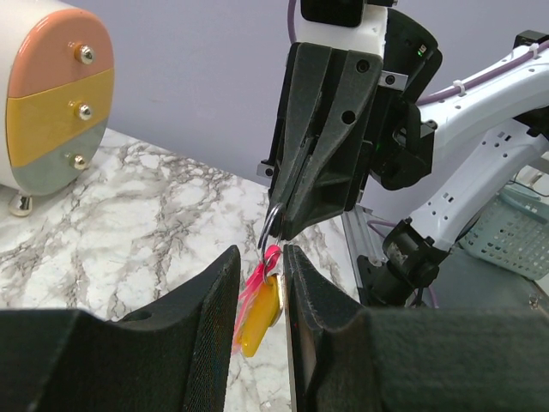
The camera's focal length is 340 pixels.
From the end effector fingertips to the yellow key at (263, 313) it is thirty-eight millimetres.
